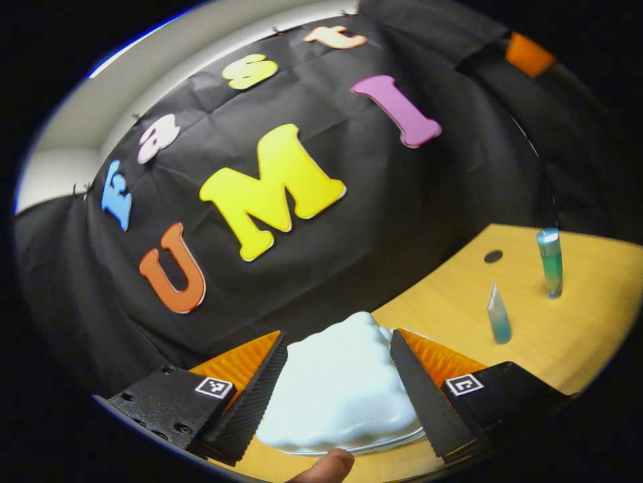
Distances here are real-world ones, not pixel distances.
[request] distance point (401, 167) and point (364, 141)
[reply] roughly 4.5 inches
[request] Is point (364, 141) nearer than 26 inches to the camera or not? True or false?
[reply] true
[request] Give me the depth of point (292, 299).
[reply] roughly 20.1 inches
[request] camera to point (211, 219) distance pls
[reply] roughly 20.1 inches
[request] Give the depth of point (401, 167) relative to the camera.
[reply] roughly 17.9 inches
[request] how far away is point (351, 265) from point (319, 94)
[reply] roughly 20.8 inches
